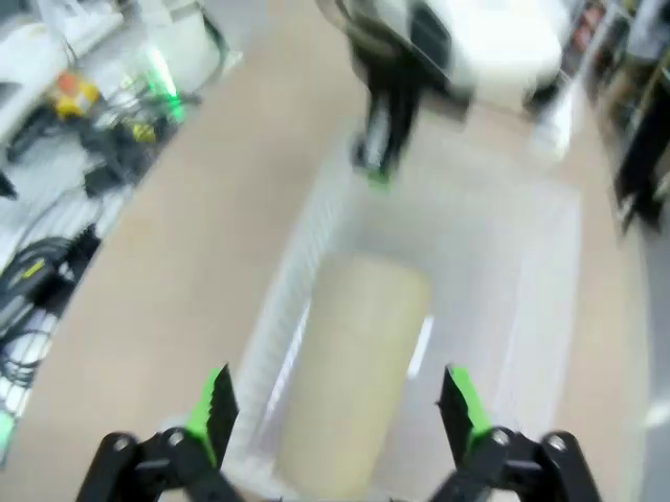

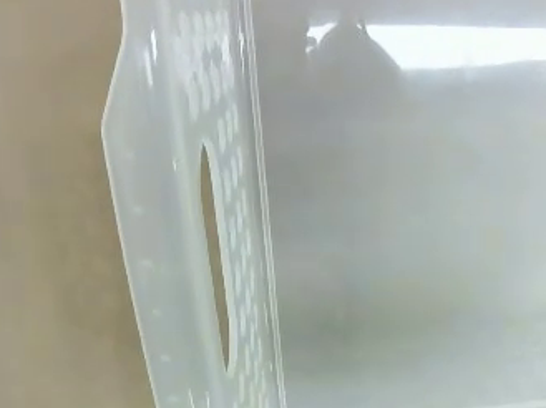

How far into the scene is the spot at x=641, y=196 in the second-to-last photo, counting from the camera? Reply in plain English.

1573 mm.

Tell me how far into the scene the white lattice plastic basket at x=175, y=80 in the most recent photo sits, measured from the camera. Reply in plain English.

Depth: 101 mm.

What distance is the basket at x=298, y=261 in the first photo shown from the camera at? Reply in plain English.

I'd say 358 mm.

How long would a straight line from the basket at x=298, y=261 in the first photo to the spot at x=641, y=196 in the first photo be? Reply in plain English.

Estimated: 2120 mm.

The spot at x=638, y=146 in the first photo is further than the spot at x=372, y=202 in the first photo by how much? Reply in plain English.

Looks like 856 mm.

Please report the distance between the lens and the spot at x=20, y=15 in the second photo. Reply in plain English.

Depth: 163 mm.

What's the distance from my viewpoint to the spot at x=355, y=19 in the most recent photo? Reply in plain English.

Roughly 164 mm.

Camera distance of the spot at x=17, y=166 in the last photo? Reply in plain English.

178 mm, roughly.

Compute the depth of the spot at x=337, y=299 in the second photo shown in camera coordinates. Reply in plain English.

The spot at x=337, y=299 in the second photo shown sits about 192 mm away.

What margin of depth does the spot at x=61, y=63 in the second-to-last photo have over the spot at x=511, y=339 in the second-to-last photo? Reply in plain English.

My estimate is 303 mm.

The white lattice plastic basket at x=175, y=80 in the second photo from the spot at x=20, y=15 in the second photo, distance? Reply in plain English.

92 mm

